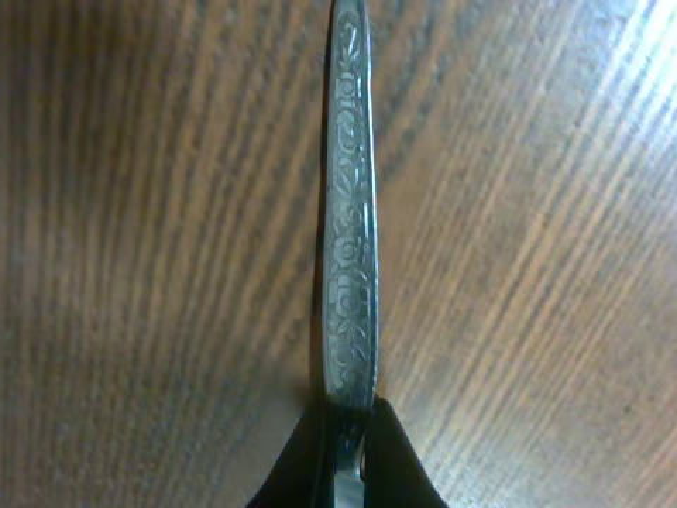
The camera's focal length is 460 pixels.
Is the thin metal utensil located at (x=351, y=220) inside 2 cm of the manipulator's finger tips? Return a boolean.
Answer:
false
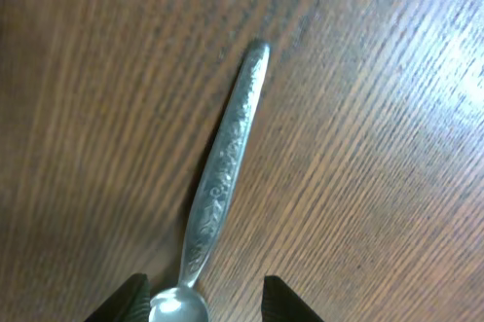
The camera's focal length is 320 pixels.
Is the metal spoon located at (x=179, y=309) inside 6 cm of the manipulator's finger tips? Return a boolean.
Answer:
true
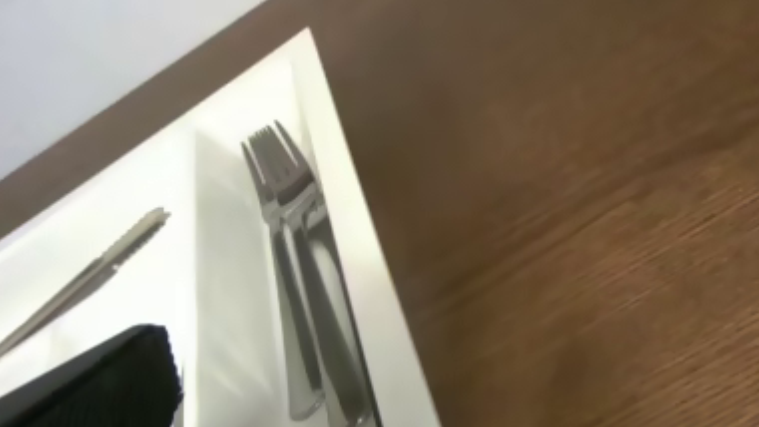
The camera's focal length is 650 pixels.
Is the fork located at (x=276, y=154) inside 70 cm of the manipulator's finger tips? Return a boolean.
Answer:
true
